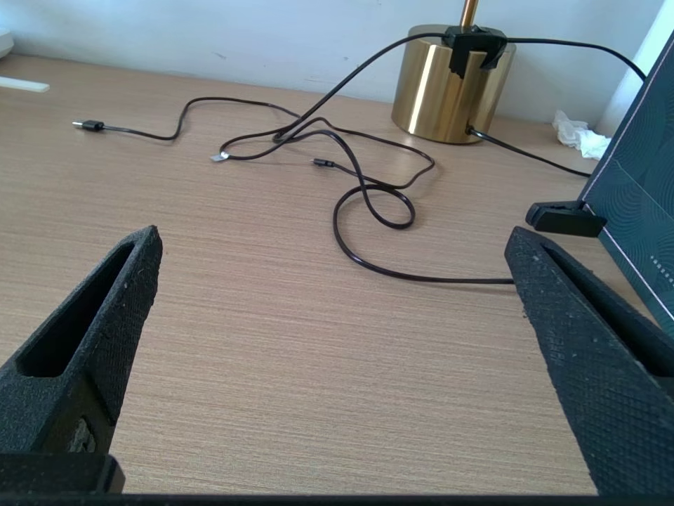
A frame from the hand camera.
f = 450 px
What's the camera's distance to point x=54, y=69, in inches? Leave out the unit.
21.3
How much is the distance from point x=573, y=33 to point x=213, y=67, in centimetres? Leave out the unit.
43.6
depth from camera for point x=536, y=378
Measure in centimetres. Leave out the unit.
27.4
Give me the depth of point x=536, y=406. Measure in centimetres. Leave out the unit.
25.8
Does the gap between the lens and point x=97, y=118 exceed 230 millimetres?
Yes.
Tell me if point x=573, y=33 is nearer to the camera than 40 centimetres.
No.
